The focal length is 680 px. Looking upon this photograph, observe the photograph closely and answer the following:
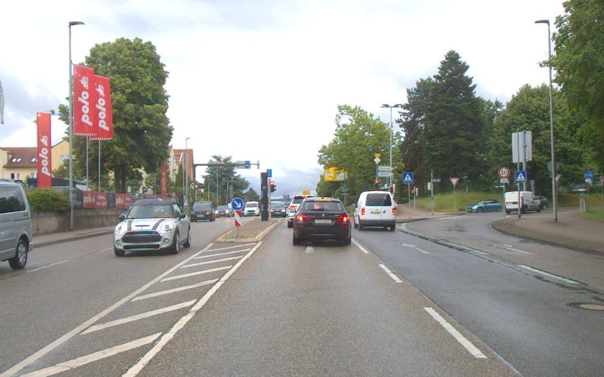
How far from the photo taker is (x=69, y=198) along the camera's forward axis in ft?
116

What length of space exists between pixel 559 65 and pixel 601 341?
26961 millimetres

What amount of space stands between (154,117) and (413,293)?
60593mm

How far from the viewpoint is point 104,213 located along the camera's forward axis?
42.4m

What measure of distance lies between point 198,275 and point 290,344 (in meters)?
6.53

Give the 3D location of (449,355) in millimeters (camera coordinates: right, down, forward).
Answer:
(1430, 1555, 6529)

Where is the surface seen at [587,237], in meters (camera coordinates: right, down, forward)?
(9.77, 1.60, 22.79)

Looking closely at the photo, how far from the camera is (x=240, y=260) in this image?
1630 centimetres

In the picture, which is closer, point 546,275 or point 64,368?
point 64,368

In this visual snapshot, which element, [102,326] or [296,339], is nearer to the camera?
[296,339]

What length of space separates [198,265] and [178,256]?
9.88ft

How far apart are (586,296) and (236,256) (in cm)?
945

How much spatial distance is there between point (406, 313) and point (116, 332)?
12.1 feet

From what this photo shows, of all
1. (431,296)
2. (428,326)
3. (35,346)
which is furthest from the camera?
(431,296)

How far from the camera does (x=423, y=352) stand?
673 centimetres

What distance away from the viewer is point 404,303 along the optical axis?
31.9ft

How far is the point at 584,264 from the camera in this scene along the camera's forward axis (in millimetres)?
15096

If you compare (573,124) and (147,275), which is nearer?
(147,275)

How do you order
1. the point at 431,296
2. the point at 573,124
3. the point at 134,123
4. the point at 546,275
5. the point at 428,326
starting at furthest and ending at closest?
the point at 134,123 → the point at 573,124 → the point at 546,275 → the point at 431,296 → the point at 428,326

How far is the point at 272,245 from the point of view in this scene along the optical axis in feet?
70.9

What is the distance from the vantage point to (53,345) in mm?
7336

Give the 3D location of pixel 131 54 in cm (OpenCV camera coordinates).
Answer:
(-1753, -1310, 7043)

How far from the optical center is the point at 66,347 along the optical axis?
23.3 ft
